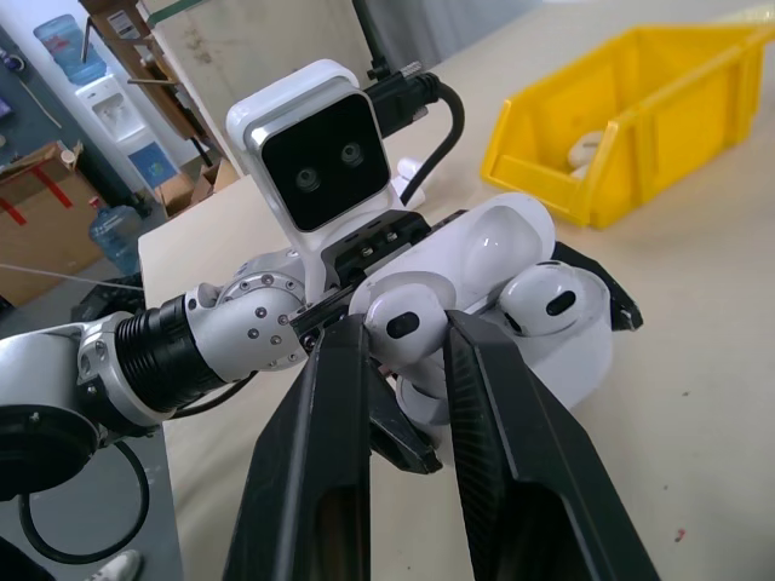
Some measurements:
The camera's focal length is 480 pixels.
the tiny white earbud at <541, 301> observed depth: 116 millimetres
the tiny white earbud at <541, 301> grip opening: 20 millimetres
